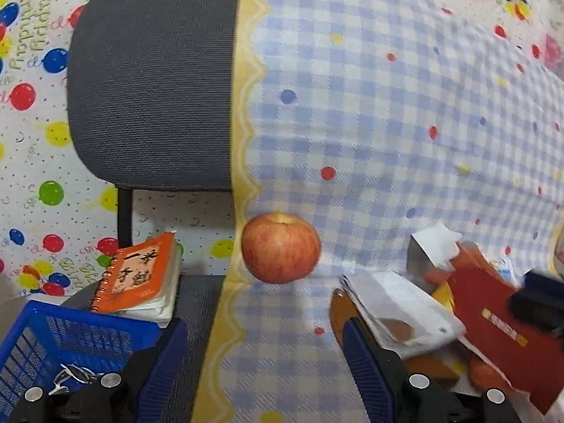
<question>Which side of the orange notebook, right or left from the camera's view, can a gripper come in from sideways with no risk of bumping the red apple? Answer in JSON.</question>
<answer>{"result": "left"}</answer>
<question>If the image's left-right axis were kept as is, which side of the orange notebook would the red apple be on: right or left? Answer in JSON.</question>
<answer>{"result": "right"}</answer>
